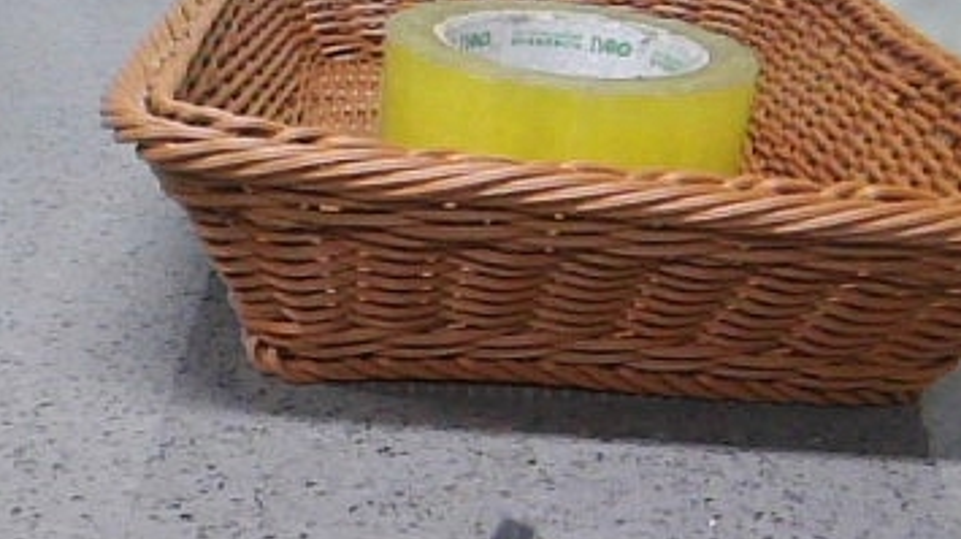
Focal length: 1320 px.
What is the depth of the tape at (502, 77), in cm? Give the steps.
Real size ≈ 10.4 cm
Edges: (385, 65), (752, 98)
Size in pixels = √((752 − 385)² + (98 − 65)²) = 368 px
Depth = focal length × real size / size in pixels = 1320 × 10.4 / 368 = 37.3 cm
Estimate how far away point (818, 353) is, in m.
0.32
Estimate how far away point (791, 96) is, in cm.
49.7
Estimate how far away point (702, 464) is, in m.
0.31
